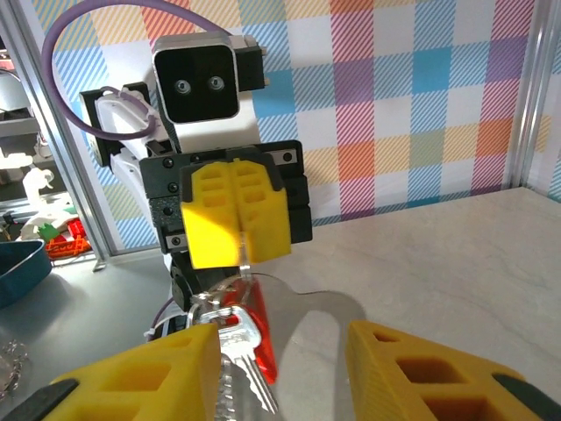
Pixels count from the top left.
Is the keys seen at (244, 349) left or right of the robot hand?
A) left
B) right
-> A)
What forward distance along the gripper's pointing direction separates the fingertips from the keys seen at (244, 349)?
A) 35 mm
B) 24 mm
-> A)
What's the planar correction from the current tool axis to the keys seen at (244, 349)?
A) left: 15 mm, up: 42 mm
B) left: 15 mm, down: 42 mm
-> B)
